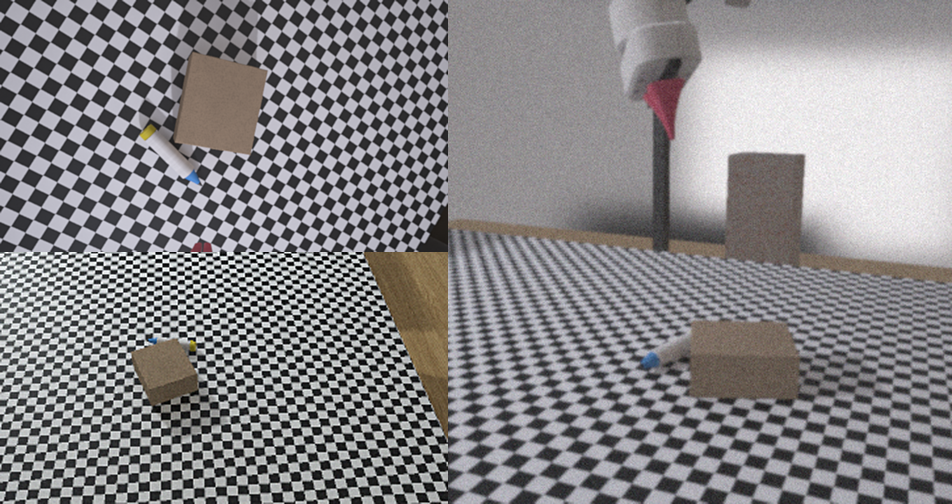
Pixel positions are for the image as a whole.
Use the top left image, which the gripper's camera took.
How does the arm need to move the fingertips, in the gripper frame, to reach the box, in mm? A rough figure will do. right 1, up 30 and forward 191
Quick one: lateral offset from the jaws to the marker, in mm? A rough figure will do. left 56
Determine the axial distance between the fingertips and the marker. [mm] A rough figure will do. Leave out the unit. 192
